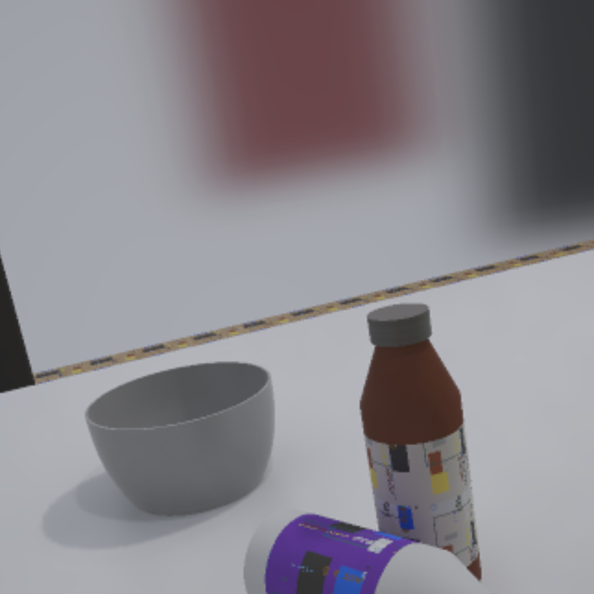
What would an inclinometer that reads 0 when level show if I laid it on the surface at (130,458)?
roughly 84 degrees
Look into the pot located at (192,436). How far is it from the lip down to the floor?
roughly 3 inches
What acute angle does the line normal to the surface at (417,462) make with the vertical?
roughly 90 degrees
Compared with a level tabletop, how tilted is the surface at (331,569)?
roughly 43 degrees
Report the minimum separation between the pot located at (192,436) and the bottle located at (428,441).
roughly 5 inches
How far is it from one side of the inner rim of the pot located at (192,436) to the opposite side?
roughly 5 inches
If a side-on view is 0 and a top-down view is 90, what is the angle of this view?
roughly 12 degrees
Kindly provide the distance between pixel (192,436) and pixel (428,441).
roughly 7 inches
